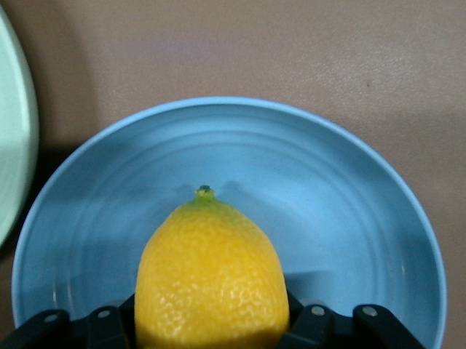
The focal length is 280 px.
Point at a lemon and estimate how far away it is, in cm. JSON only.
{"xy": [211, 290], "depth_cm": 9.0}
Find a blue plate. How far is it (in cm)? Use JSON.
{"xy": [348, 228], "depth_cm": 13.4}
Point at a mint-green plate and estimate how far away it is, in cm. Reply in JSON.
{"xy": [18, 107], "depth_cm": 11.5}
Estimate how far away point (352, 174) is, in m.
0.123
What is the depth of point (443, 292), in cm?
12.2
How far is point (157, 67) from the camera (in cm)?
13.8
